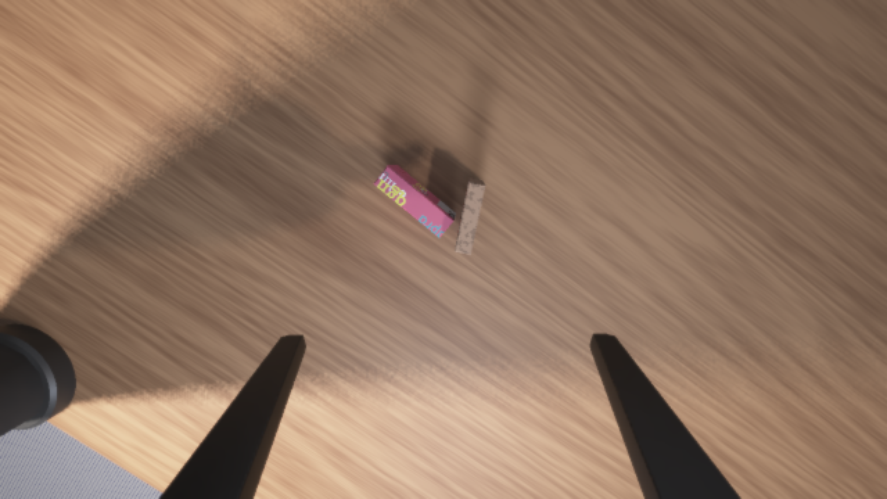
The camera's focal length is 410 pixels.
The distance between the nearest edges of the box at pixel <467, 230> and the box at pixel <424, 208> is 4 mm.
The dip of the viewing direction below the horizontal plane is 78°.
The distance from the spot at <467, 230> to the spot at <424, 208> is 39 mm.
